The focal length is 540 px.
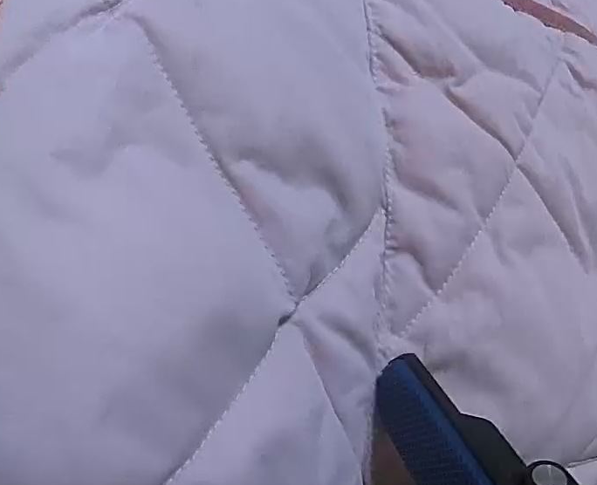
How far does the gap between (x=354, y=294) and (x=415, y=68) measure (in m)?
0.065

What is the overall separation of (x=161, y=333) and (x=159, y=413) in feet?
0.044

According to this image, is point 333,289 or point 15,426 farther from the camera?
point 333,289

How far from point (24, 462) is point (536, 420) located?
0.388ft

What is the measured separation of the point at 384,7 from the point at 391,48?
0.015 m

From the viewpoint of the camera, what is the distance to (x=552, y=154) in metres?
0.150

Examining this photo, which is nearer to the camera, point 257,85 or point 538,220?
point 257,85

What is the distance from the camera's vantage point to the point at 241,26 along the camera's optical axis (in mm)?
109

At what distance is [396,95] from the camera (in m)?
0.130

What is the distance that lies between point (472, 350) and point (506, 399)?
17 mm

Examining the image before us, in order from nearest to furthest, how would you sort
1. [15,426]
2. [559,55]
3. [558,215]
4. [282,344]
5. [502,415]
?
[15,426] → [282,344] → [502,415] → [558,215] → [559,55]

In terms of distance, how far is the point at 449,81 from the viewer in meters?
0.140

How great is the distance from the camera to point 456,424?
0.295 feet

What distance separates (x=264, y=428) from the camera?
0.093 metres

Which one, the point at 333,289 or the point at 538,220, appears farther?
the point at 538,220

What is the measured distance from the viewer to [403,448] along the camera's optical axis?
102 mm

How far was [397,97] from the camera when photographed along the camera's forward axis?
0.130 m

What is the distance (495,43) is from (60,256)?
5.66 inches

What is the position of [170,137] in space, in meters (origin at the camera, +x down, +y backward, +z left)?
(-0.019, -0.095, 0.023)

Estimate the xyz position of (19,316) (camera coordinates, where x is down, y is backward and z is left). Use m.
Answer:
(0.013, -0.080, 0.046)

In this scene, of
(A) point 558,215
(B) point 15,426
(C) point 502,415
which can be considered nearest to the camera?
(B) point 15,426

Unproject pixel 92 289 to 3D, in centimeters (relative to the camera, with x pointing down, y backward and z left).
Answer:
(0.8, -8.3, 3.3)

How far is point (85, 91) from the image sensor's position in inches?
3.63
